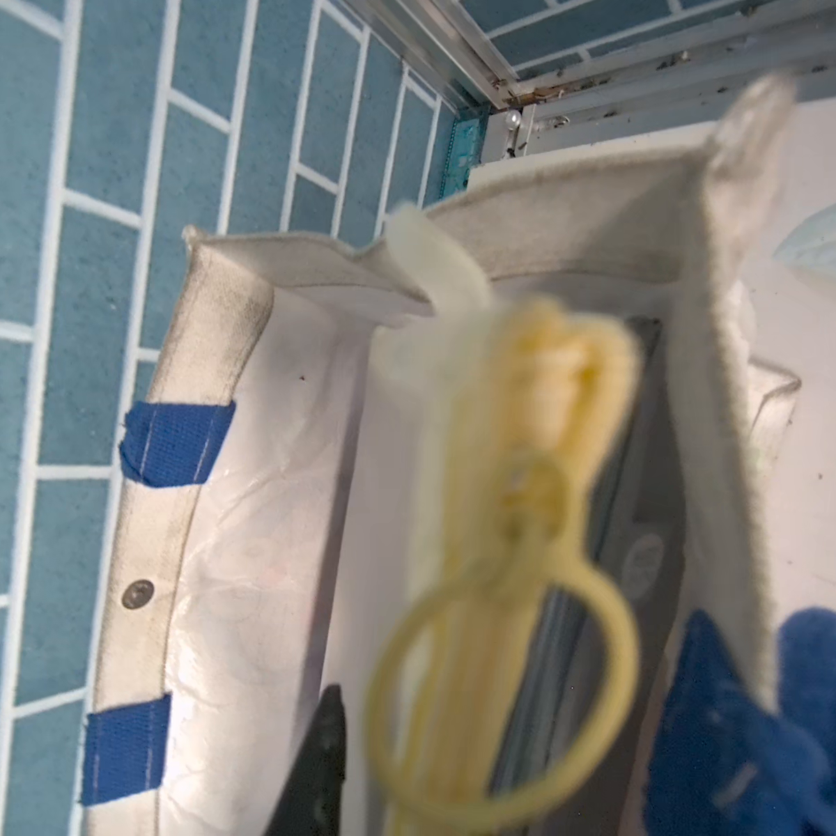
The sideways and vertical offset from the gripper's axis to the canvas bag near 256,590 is 0.057 metres to the left and 0.094 metres down.
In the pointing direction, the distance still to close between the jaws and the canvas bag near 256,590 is 0.125 metres.
